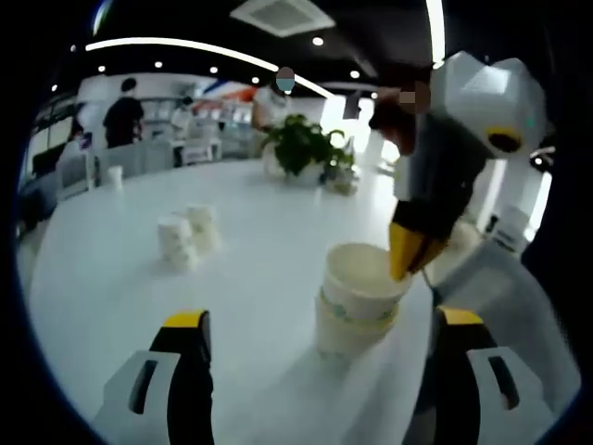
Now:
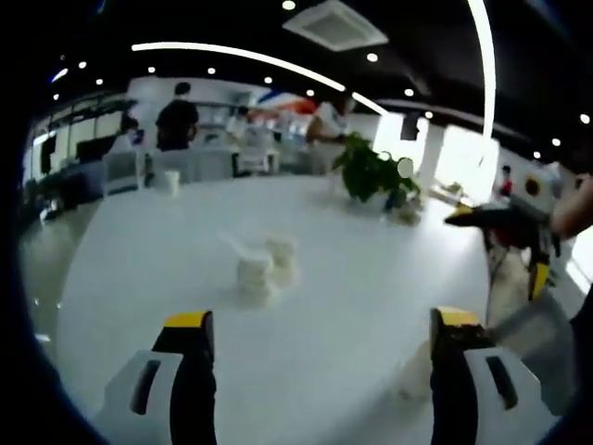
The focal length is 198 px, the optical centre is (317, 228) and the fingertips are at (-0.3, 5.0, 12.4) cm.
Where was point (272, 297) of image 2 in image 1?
[197, 266]
